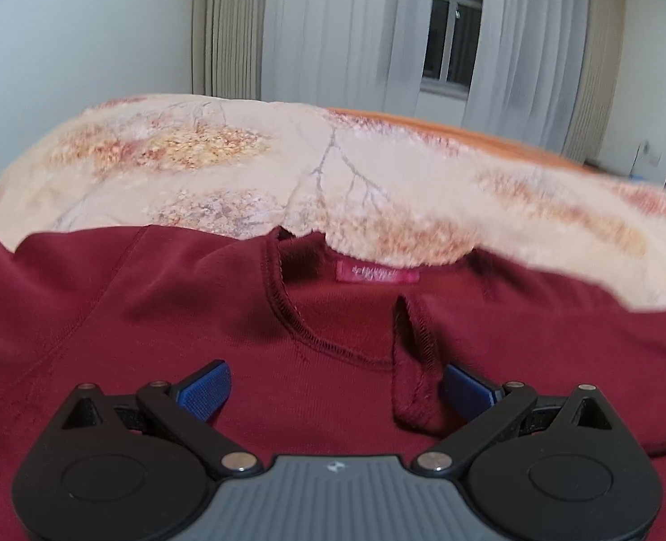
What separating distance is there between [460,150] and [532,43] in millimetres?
2313

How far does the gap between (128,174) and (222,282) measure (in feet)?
0.65

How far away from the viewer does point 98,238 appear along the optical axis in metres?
0.18

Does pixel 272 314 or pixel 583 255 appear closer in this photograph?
pixel 272 314

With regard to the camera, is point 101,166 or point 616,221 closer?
point 101,166

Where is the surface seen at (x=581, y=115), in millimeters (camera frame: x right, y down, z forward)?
(1907, -1229, 1825)

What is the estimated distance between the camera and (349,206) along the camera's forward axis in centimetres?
26.8

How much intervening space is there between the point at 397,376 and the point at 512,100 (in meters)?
2.55

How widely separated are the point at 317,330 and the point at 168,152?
0.26m

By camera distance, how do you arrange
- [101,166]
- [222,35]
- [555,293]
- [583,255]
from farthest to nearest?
1. [222,35]
2. [101,166]
3. [583,255]
4. [555,293]

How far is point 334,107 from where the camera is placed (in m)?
2.18

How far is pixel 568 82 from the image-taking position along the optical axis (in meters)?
1.73

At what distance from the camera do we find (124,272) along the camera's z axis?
0.540 ft

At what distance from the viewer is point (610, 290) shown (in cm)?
20.4

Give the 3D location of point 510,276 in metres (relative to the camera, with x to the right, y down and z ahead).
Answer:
(0.131, 0.004, 0.222)

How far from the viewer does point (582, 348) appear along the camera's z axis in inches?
6.18

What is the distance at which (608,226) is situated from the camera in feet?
1.06

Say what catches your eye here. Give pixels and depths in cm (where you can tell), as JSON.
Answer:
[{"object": "floral blanket", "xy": [253, 161], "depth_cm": 31.3}, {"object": "orange sheet", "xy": [446, 130]}, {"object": "window", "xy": [451, 31]}]
